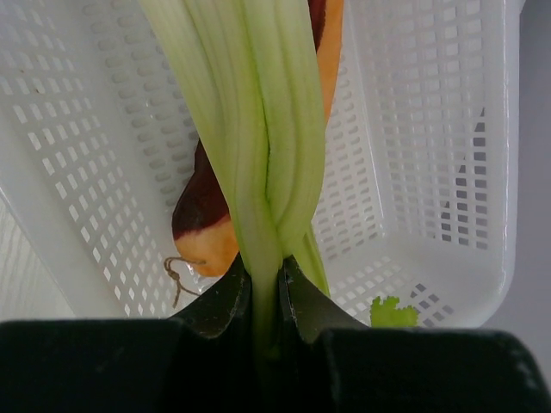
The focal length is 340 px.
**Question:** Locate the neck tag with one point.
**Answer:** This photo doesn't show any neck tag.

**Question:** Find the green stalk and give the pixel.
**Answer:** <258, 129>

**Question:** Give a pixel on a white tray, and its distance along the optical axis in mm.
**Answer:** <413, 172>, 281 mm

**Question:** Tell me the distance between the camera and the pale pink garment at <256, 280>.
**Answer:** I don't see the pale pink garment anywhere in the frame.

**Question:** How far away from the viewer does the surface at <49, 186> sit?
**Answer:** 125 mm.

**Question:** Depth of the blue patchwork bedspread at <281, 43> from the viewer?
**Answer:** I can't tell, because I don't see any blue patchwork bedspread.

